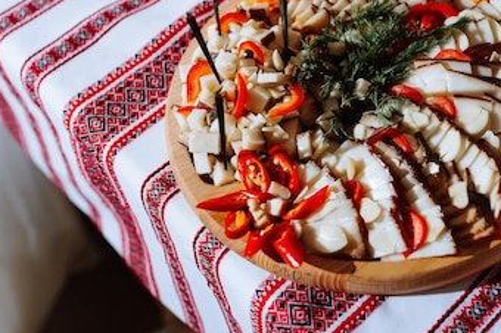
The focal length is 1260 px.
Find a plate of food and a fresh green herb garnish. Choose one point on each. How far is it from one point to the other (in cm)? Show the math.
Plate of food: at (380, 120), depth ≈ 96.1 cm
Fresh green herb garnish: at (364, 61), depth ≈ 99.9 cm
Gap in the image plane ≈ 4.8 cm
Depth gap = 99.9 - 96.1 = 3.8 cm
Straight-line distance = √(gap in the image plane² + depth gap²) = √(4.8² + 3.8²) = 6.1 cm
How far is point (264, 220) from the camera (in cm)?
93.1
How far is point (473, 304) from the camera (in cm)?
93.3
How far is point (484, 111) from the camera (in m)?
0.948
